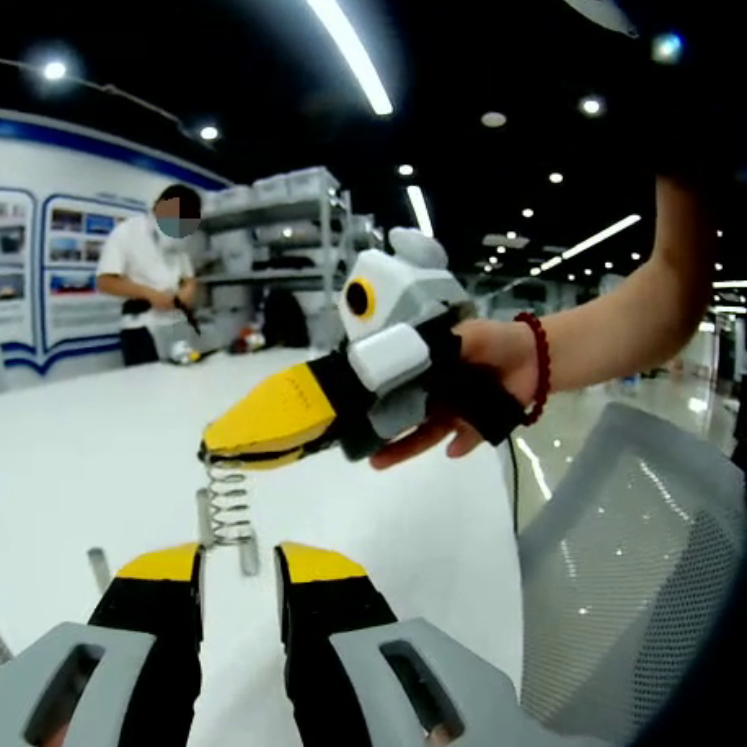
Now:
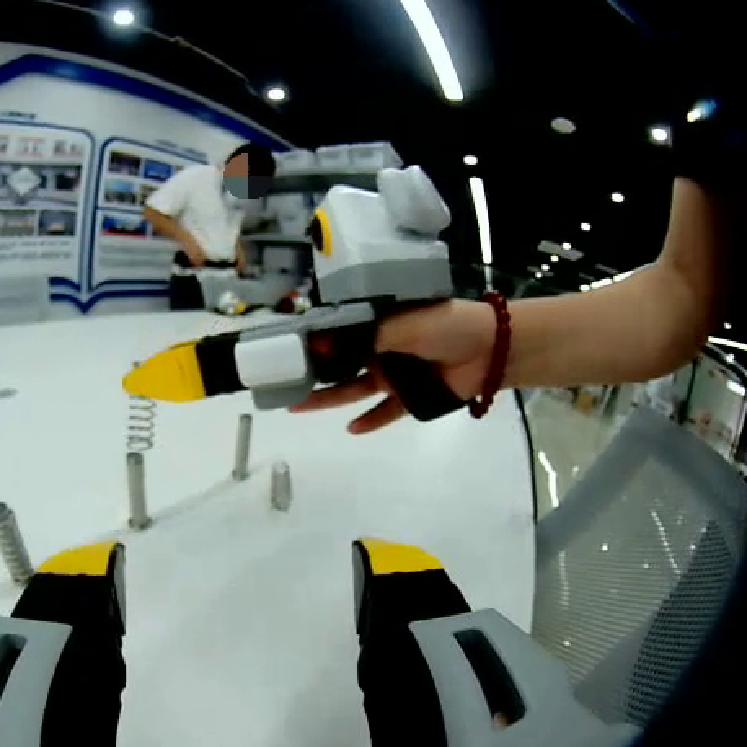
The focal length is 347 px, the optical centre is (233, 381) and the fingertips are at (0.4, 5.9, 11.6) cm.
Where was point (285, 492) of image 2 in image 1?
[253, 558]
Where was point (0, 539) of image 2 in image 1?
out of view
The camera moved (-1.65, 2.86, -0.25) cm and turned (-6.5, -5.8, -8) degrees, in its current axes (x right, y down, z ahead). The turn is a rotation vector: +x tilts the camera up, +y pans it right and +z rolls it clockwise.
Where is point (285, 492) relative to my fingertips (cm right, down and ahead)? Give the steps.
Match in image 1: (253, 558)
Lens distortion: too large to triangulate
Estimated depth ≈ 26.8 cm
Right of the camera ≈ 4.2 cm
Down from the camera ≈ 8.9 cm
Offset = (right, down, depth) - fingertips = (4.2, 8.9, 26.8) - (0.4, 5.9, 11.6) = (3.8, 3.0, 15.2) cm
Would closing now pinch that exact spot? no
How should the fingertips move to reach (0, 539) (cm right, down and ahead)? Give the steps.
Match in image 1: out of view, so can't triangulate
Estimated depth ≈ 13.8 cm
Right of the camera ≈ -12.2 cm
Down from the camera ≈ 8.2 cm
Offset = (right, down, depth) - fingertips = (-12.2, 8.2, 13.8) - (0.4, 5.9, 11.6) = (-12.6, 2.3, 2.2) cm
Would closing now pinch that exact spot? no
